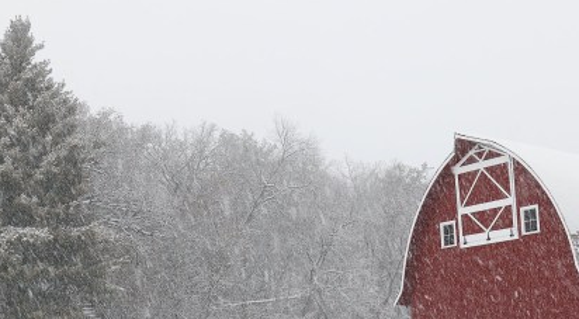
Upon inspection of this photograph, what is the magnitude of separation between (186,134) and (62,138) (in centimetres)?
2153

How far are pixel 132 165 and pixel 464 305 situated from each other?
22.9 meters

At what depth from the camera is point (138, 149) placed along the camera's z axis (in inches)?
1713

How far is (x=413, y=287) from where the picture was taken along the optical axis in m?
26.0

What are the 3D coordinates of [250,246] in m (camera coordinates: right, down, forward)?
(-2.13, 4.82, 43.45)

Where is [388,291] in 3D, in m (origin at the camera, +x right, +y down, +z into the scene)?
(6.02, 8.03, 47.31)

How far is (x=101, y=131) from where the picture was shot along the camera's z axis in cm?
3892

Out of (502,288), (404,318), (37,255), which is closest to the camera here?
(502,288)

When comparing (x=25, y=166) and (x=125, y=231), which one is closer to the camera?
(x=25, y=166)

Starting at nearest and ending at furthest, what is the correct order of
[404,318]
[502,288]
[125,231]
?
[502,288]
[125,231]
[404,318]

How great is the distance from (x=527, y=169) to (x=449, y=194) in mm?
3303

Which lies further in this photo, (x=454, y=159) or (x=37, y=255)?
(x=37, y=255)

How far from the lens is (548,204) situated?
21876 mm

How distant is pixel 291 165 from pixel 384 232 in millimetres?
9025

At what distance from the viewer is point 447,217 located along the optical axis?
81.6ft

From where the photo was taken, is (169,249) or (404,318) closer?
(169,249)

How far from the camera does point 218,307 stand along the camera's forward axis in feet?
131

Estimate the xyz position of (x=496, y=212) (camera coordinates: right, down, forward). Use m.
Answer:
(6.27, 1.61, 23.44)

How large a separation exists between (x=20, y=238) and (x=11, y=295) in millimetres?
2492

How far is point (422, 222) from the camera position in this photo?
2569cm

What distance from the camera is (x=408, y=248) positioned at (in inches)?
1005

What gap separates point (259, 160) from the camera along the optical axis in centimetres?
5125

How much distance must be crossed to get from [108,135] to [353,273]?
15.6m
